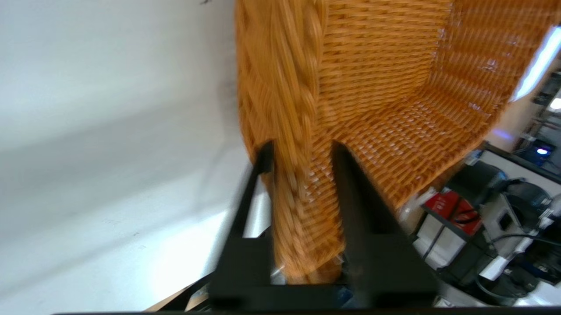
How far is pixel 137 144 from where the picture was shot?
171 millimetres

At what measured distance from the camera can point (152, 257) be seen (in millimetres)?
228

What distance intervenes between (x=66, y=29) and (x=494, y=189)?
67.0 centimetres

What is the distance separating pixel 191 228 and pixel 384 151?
174 millimetres

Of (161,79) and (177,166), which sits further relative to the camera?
(177,166)

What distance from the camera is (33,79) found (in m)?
0.126

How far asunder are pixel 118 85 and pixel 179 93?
3.3 cm

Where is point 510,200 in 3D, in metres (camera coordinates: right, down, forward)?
(0.422, 0.073, 0.523)

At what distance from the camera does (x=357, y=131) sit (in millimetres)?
240

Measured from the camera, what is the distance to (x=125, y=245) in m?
0.206

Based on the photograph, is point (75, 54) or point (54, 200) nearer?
point (75, 54)

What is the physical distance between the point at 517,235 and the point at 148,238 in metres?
0.616

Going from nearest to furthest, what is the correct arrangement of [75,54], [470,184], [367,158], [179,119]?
[75,54] < [179,119] < [367,158] < [470,184]

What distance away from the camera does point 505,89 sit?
0.251 m

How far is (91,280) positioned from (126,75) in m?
0.155

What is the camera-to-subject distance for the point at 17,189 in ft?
0.476

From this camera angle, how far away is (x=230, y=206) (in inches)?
10.00

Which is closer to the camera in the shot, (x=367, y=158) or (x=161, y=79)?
(x=161, y=79)

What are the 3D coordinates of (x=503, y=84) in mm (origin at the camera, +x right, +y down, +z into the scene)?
(197, -69, 251)

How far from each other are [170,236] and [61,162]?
4.06 inches

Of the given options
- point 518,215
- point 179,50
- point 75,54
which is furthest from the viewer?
point 518,215

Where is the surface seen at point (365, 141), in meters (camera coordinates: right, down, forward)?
(0.068, -0.016, 0.236)

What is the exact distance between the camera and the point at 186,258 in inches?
10.02
